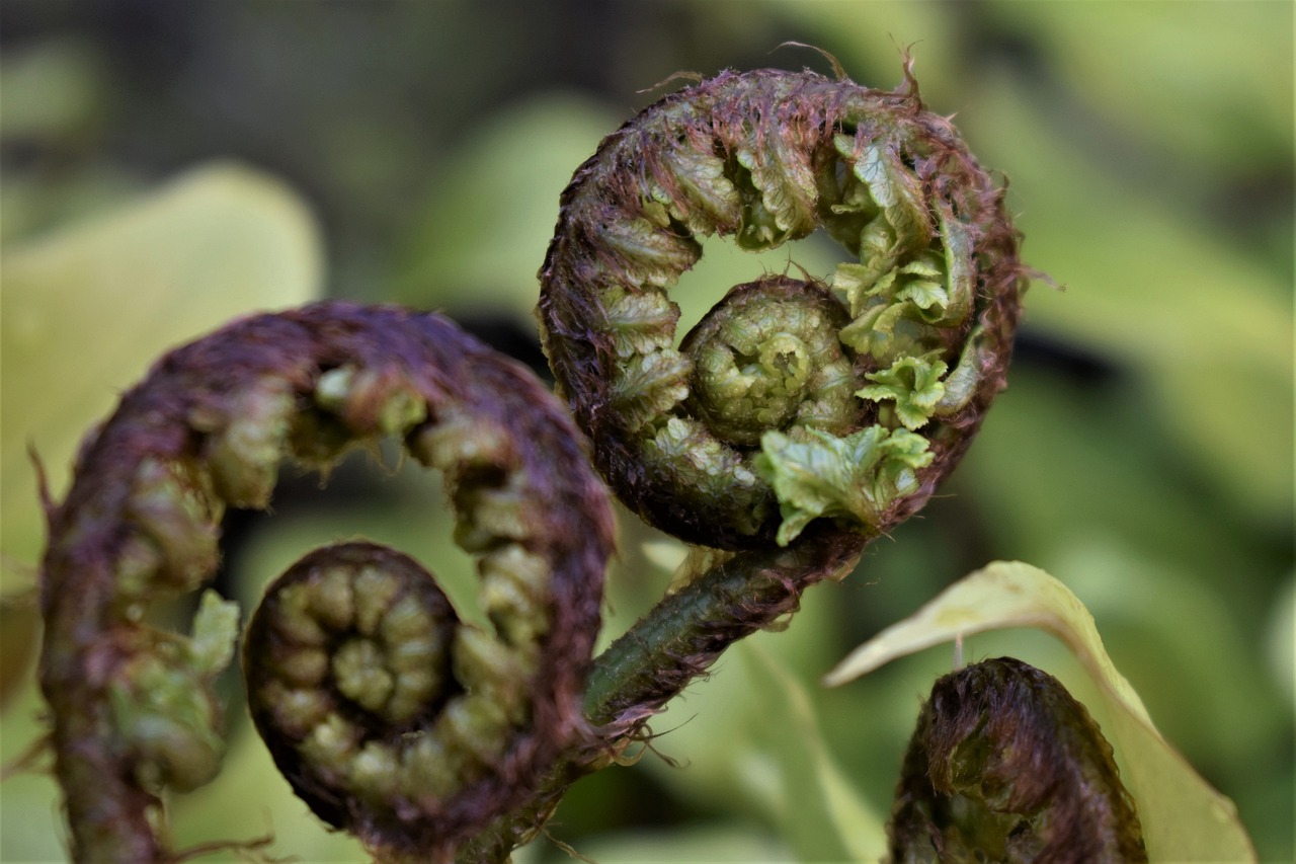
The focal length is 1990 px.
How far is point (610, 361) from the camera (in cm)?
12.5
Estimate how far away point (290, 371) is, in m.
0.109
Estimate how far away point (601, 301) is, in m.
0.125
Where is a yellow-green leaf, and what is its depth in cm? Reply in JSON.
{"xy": [1119, 710], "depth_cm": 13.7}
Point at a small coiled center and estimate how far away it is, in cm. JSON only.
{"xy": [772, 362], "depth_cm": 12.5}
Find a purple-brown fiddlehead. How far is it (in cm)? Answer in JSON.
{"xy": [774, 346], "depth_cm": 12.5}
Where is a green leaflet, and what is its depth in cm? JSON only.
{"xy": [840, 474], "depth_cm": 12.0}
